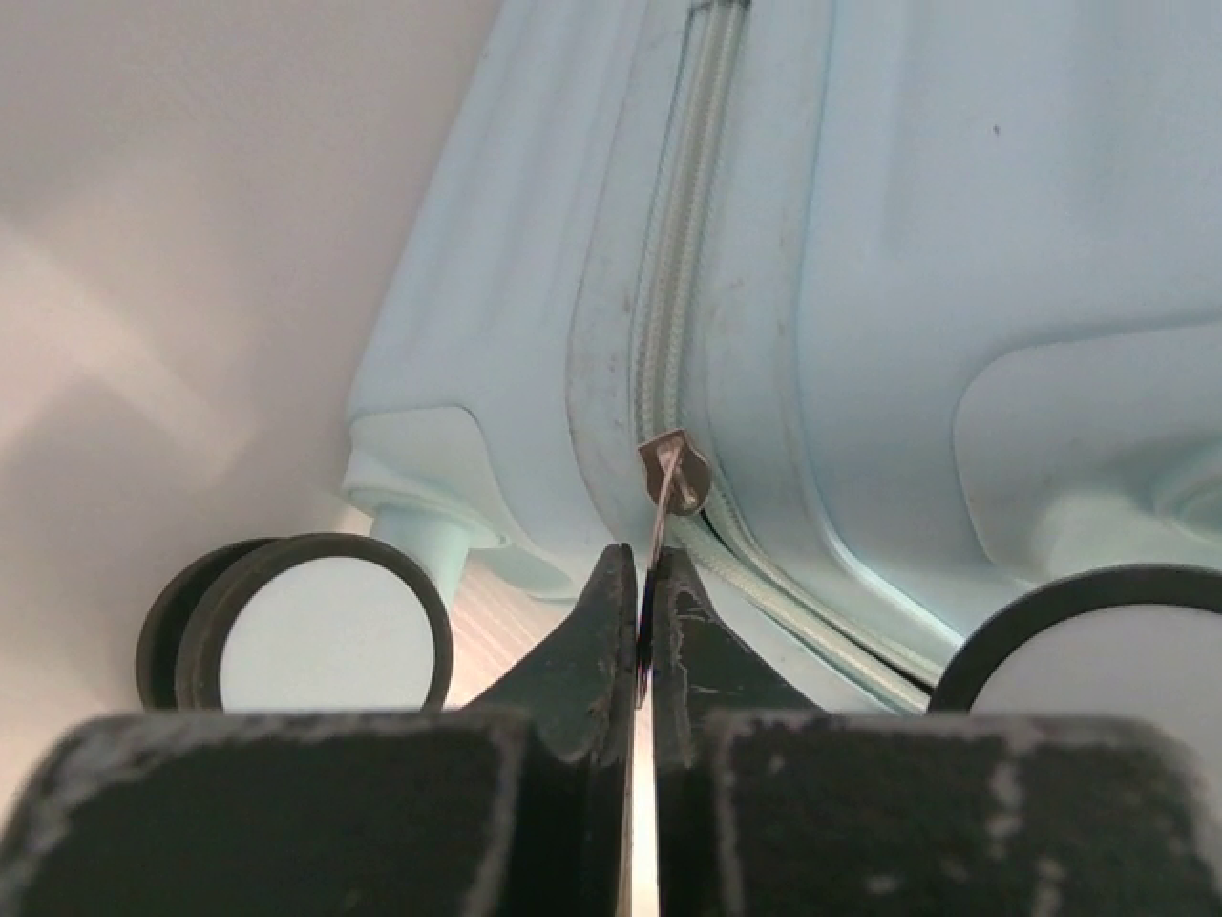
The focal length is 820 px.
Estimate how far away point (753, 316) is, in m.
0.154
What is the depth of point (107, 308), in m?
0.201
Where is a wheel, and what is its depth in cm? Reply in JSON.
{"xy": [314, 635], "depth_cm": 20.5}
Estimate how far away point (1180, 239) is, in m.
0.121
